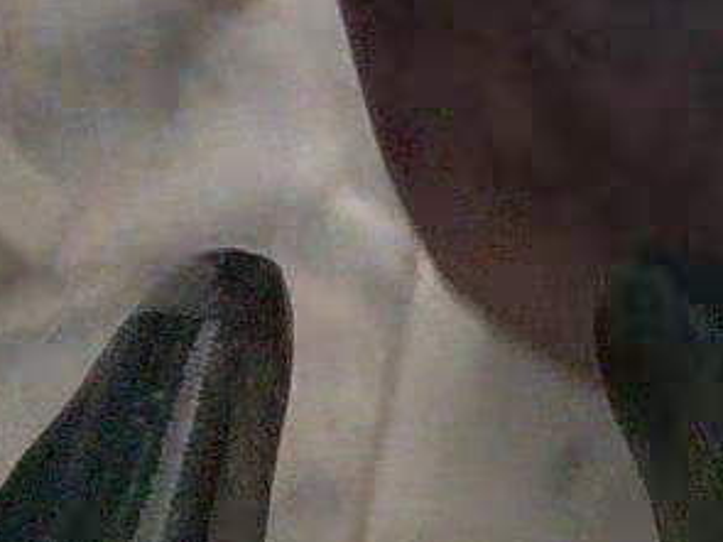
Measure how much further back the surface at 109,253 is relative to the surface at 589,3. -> 56.0 centimetres.
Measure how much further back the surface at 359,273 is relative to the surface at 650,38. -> 54.1 centimetres.
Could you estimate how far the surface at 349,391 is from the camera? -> 70.3 centimetres.
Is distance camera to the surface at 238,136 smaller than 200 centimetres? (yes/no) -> Yes.
